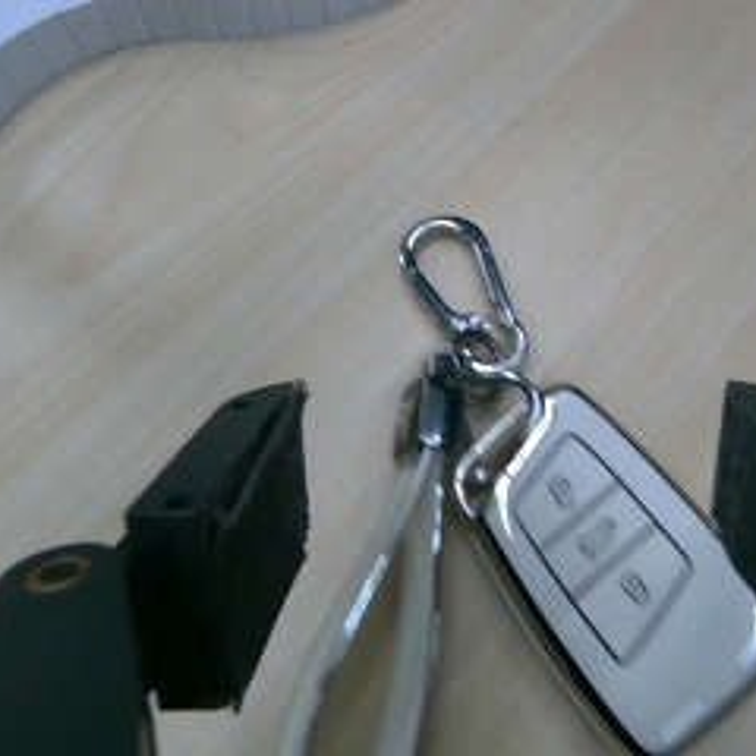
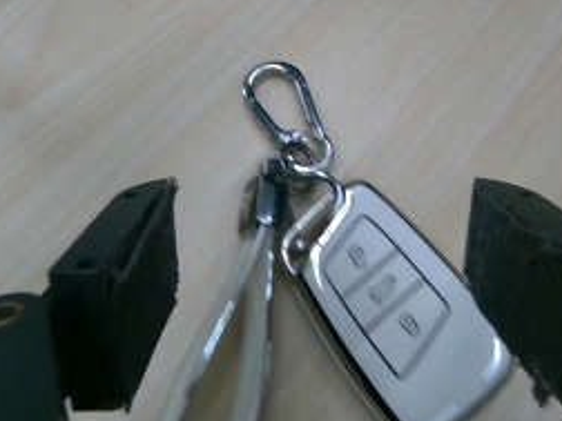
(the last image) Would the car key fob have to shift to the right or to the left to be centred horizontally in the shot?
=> Left.
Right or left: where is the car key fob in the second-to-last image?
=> Right.
